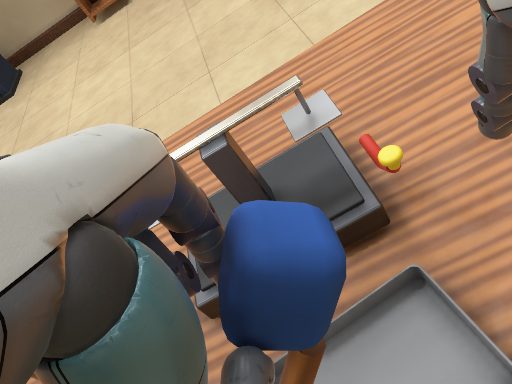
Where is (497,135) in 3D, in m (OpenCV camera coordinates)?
(0.131, -0.031, 0.239)

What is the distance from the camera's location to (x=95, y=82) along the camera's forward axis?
3.664 meters

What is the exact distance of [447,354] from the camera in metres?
0.411

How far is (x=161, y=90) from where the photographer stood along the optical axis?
9.670 feet

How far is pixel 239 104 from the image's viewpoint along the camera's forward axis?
86.0 centimetres

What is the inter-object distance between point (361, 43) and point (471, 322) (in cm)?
55.0

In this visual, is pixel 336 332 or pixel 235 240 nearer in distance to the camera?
pixel 235 240

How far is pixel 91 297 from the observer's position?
0.290 feet

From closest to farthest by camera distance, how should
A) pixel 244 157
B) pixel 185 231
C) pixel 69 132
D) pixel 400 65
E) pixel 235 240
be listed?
pixel 235 240, pixel 185 231, pixel 244 157, pixel 400 65, pixel 69 132

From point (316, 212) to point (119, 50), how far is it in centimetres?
407.0

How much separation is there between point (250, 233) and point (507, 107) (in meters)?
0.139

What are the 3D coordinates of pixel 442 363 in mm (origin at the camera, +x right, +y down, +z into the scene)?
(173, 159, 408)

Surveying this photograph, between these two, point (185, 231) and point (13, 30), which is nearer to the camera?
point (185, 231)

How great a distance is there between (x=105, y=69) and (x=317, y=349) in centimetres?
391.9

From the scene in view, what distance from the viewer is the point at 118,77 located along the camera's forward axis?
11.414 feet

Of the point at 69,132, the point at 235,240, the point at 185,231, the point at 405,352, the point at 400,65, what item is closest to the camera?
the point at 235,240

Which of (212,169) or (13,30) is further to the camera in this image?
(13,30)

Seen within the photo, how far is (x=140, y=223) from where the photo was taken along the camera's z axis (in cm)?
13.2

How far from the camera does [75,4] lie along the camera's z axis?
5.140 metres

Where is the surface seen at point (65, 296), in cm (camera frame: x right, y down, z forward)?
(-3.7, 2.0, 8.6)

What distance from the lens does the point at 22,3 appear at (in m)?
5.006

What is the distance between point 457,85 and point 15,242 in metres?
0.646
